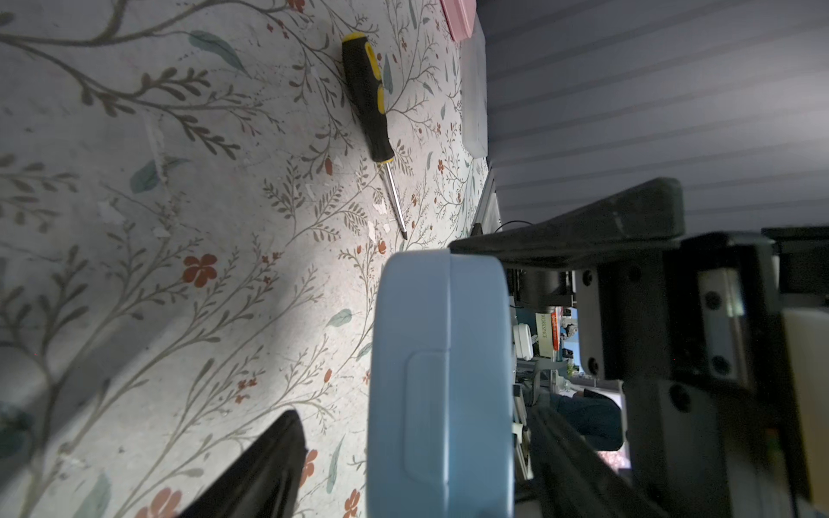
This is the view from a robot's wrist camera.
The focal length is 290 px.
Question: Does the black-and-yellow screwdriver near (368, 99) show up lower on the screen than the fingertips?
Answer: No.

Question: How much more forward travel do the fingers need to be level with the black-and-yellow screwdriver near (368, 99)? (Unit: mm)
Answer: Estimated 173 mm.

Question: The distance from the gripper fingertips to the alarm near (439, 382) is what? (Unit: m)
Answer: About 0.033 m straight-line.

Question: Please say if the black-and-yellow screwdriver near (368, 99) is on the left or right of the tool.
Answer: For the black-and-yellow screwdriver near (368, 99), it's left.

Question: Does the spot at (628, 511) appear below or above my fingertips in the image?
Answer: In the image, the spot at (628, 511) is below the fingertips.

